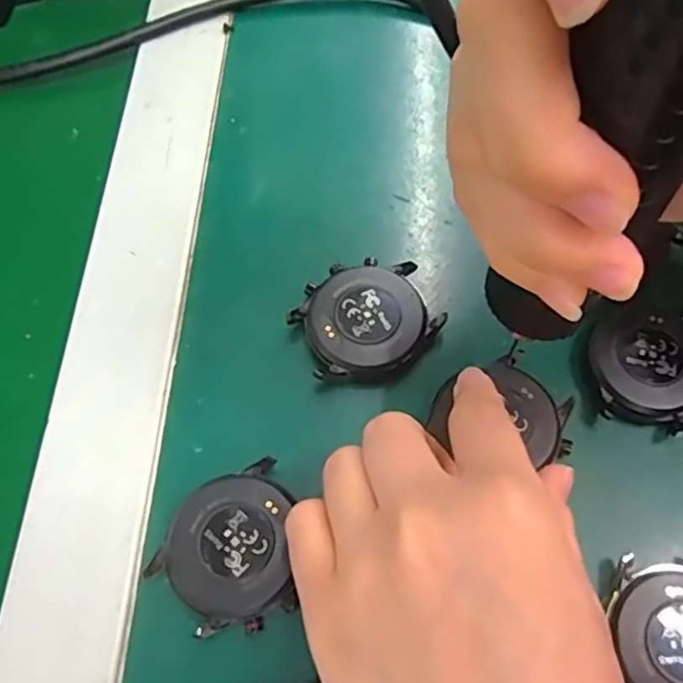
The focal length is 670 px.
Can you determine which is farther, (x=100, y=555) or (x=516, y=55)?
(x=100, y=555)

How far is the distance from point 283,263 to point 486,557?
0.16m

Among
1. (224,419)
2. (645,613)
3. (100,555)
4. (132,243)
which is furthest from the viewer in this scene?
(132,243)

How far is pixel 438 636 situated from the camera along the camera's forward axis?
0.470ft

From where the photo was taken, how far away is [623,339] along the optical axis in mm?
239

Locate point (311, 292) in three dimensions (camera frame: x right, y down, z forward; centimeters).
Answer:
(-1.1, -1.9, 25.7)

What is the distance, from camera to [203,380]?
24.8 centimetres

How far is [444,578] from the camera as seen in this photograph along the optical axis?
0.15m

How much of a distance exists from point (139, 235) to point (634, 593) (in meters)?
0.22

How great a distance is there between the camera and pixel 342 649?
160 mm

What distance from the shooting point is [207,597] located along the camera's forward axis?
0.21 m

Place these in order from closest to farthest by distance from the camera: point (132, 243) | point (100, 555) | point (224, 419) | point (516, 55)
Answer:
1. point (516, 55)
2. point (100, 555)
3. point (224, 419)
4. point (132, 243)

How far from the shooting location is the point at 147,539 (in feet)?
0.73

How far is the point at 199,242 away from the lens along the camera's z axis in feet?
0.89

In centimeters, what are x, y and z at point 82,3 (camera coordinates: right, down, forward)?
(-13.3, -17.4, 35.8)

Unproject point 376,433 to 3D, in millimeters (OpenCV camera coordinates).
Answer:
(10, 26, 191)

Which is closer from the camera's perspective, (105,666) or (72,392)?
(105,666)

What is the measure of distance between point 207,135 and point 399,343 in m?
0.13

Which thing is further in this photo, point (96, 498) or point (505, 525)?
point (96, 498)

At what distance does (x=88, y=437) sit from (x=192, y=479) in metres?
0.04

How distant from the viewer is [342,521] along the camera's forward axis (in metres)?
0.18

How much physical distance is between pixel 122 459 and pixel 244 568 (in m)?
0.06

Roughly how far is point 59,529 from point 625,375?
200 millimetres
